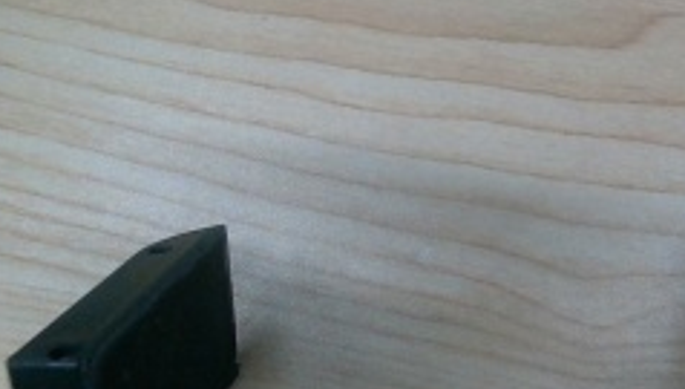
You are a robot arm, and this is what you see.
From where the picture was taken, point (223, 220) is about 11.7 centimetres away.
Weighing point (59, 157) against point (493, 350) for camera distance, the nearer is point (493, 350).
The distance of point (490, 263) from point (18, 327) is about 8.0 centimetres.
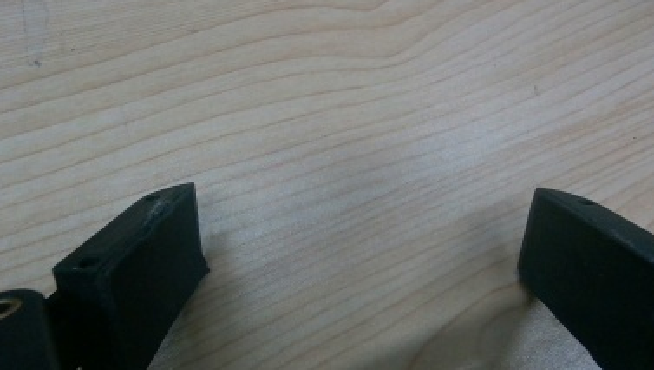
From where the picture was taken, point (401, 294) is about 9.7 centimetres away.
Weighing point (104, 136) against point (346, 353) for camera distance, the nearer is point (346, 353).
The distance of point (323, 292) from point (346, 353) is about 1.6 centimetres.
